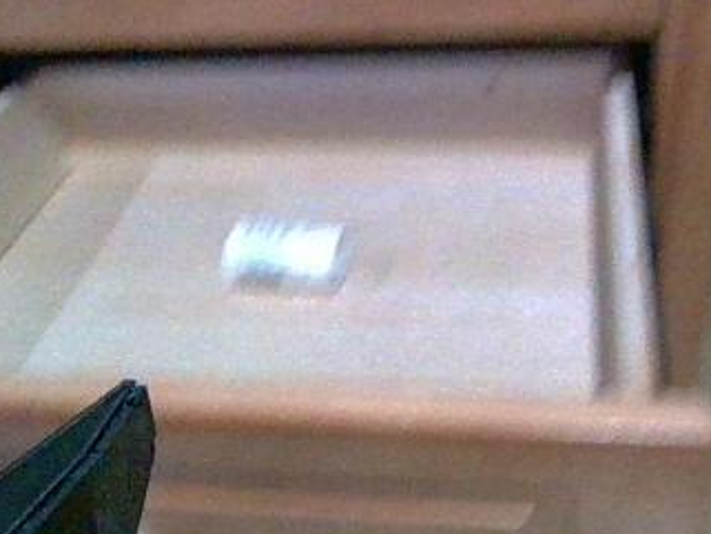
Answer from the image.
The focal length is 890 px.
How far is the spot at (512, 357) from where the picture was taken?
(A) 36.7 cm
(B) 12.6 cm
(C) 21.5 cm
A

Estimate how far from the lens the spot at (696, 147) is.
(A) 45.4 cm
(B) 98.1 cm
A

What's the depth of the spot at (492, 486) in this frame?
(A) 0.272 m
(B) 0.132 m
A

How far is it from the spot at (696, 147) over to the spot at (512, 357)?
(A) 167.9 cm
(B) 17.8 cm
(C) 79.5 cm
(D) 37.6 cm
B

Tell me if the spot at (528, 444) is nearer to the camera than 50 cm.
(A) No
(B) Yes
B

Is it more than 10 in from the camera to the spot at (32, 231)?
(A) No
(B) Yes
B

